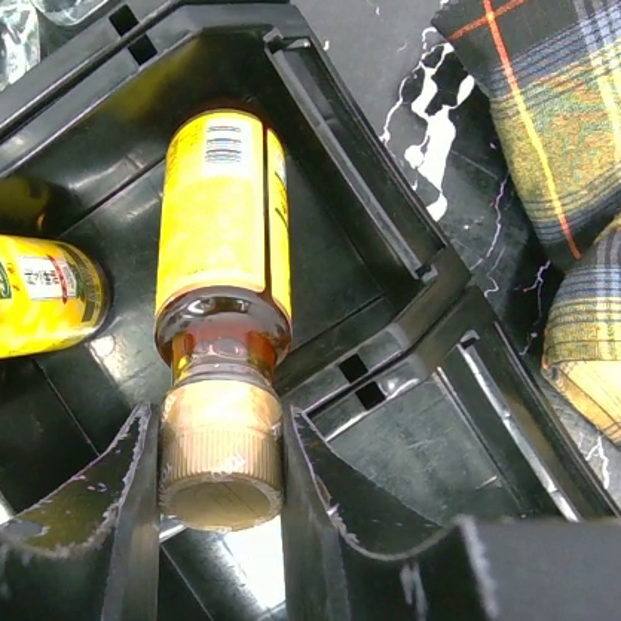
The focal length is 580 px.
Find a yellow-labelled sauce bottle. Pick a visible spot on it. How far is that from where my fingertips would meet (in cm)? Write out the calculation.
Where the fingertips would meet: at (226, 421), depth: about 14.9 cm
Yellow-labelled sauce bottle: at (222, 308), depth: about 14.6 cm
Ahead = object depth - fingertip depth = 14.6 - 14.9 = -0.3 cm
Right of the fingertips: about -0.1 cm
Down from the fingertips: about -2.9 cm
Total distance = sqrt(ahead^2 + right^2 + down^2) = sqrt((-0.3)^2 + (-0.1)^2 + (-2.9)^2) = 2.9 cm
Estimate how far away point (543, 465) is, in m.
0.20
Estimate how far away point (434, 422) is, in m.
0.25
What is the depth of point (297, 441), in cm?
11.2
